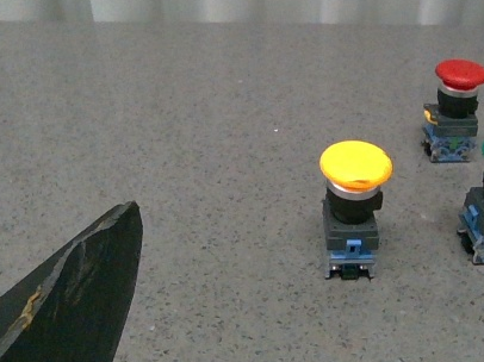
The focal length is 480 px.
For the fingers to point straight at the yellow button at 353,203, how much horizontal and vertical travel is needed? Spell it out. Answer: right twenty-six millimetres, then down one hundred two millimetres
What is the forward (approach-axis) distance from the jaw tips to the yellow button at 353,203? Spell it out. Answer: one hundred seventeen millimetres
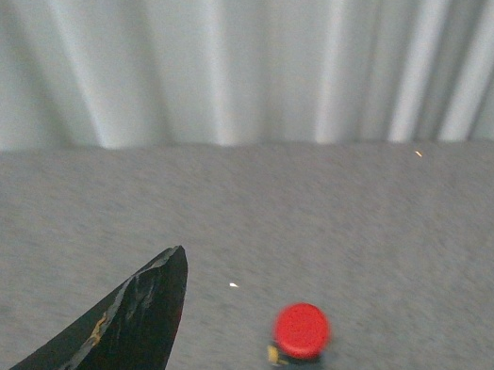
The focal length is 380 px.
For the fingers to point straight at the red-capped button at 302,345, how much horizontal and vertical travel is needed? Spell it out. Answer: left ten millimetres, then down one hundred fifty-three millimetres
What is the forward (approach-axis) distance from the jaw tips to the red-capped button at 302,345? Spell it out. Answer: seventy-nine millimetres
